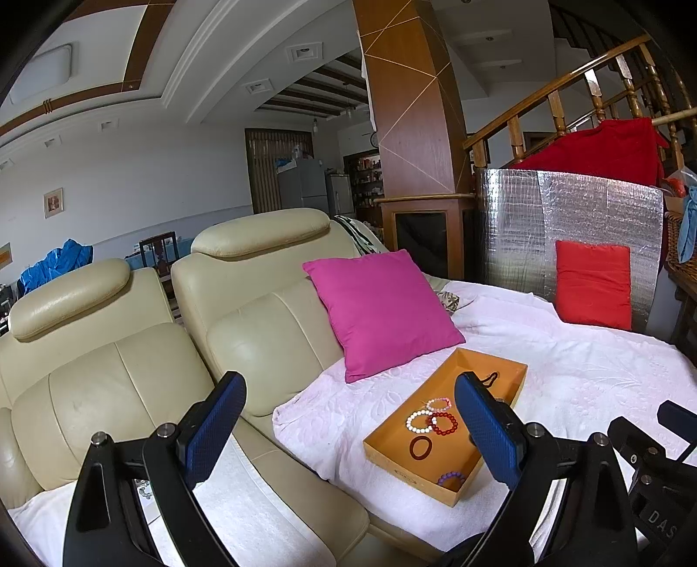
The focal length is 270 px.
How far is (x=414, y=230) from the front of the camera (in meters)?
1.237

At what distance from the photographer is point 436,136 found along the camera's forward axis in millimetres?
985

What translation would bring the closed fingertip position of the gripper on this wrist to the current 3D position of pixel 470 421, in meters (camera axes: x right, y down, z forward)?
(0.053, 0.018, -0.032)

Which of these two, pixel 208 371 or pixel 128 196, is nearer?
pixel 208 371

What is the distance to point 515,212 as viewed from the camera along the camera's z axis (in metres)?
1.050

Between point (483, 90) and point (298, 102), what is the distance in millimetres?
3225

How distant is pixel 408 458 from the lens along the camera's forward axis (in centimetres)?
42.4

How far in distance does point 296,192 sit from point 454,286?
4058 mm

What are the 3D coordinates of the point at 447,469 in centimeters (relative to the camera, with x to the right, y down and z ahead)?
(17.7, 30.2, 38.2)

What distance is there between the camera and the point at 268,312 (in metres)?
0.726

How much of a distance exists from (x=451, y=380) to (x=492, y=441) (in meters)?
0.587

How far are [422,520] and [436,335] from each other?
51.7 centimetres

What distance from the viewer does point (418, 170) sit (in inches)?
43.67

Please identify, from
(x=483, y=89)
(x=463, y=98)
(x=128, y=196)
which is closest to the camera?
(x=128, y=196)

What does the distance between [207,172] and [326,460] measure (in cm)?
442.7

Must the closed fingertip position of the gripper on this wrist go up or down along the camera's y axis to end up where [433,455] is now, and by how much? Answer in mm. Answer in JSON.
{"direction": "down", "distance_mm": 256}

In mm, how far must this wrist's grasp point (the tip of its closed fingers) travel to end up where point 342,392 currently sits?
561

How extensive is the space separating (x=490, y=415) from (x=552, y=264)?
1328 millimetres

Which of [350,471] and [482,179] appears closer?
[350,471]

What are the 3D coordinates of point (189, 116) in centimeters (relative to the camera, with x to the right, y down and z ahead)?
(-240.9, -276.6, 282.0)

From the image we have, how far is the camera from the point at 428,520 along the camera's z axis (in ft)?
1.071

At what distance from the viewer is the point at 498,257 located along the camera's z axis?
1.197m

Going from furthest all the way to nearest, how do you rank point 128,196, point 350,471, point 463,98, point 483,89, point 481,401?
1. point 463,98
2. point 483,89
3. point 128,196
4. point 350,471
5. point 481,401

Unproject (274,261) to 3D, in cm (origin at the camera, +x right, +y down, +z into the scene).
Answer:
(-23.8, -12.2, 84.3)

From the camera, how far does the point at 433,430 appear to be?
475 mm

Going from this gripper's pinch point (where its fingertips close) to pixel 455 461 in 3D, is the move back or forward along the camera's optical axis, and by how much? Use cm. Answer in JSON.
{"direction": "forward", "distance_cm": 26.2}

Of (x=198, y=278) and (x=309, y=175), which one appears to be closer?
(x=198, y=278)
